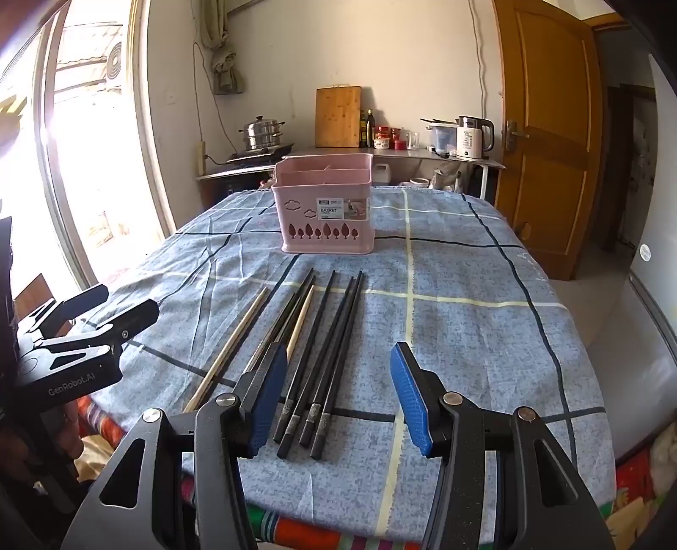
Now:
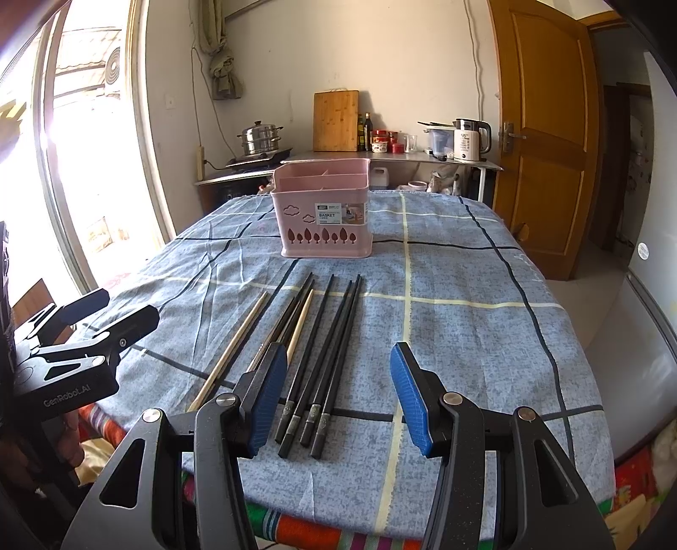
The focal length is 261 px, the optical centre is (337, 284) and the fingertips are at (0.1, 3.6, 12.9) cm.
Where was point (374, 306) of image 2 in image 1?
[376, 303]
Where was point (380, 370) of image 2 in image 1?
[382, 369]
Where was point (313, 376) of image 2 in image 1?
[313, 374]
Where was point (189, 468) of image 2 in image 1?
[187, 469]
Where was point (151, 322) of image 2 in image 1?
[152, 315]
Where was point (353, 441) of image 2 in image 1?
[354, 442]
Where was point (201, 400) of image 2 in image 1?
[199, 398]
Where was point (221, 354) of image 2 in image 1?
[220, 351]
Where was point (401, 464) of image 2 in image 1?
[402, 466]
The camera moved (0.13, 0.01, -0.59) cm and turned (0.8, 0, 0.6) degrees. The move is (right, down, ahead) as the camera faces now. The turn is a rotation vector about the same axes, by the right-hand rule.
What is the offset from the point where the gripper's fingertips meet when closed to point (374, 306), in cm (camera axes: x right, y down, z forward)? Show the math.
Match in image 1: (376, 303)
Lens distortion: small
Without the rotation = (376, 303) rotated by (-0.8, 0, -0.6) degrees = (376, 306)
Disparity in x = 376 − 374 = 2 px, too small to triangulate
Estimated depth ≈ 29.9 cm
Right of the camera = (x − centre x) × depth / focal length = (374 − 337) × 29.9 / 261 = 4.2 cm
Down from the camera = (y − centre y) × depth / focal length = (306 − 284) × 29.9 / 261 = 2.5 cm
Offset = (right, down, depth) − fingertips = (4.2, 2.5, 29.9) − (0.1, 3.6, 12.9) = (4.1, -1.1, 17.0) cm
Is that point where the fingertips would close? no
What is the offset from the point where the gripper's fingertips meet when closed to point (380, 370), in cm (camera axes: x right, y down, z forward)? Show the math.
Match in image 1: (382, 369)
Lens distortion: small
Without the rotation = (382, 369) rotated by (-0.8, 0, -0.6) degrees = (383, 373)
Disparity in x = 383 − 380 = 3 px, too small to triangulate
Estimated depth ≈ 22.6 cm
Right of the camera ≈ 4.0 cm
Down from the camera ≈ 7.8 cm
Offset = (right, down, depth) − fingertips = (4.0, 7.8, 22.6) − (0.1, 3.6, 12.9) = (3.9, 4.2, 9.7) cm
Is that point where the fingertips would close? no
